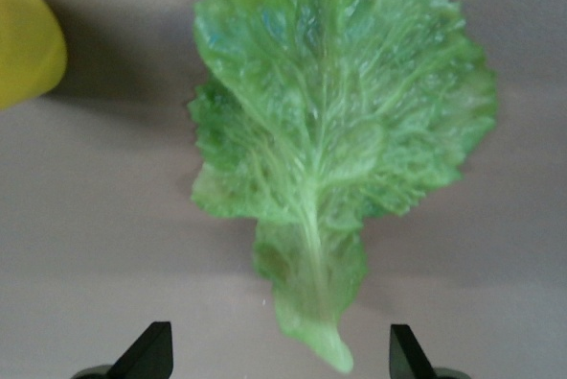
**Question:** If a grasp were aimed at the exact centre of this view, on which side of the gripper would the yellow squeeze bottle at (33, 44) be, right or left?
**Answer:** left

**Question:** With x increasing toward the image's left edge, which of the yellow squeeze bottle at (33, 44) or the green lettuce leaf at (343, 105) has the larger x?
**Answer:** the yellow squeeze bottle

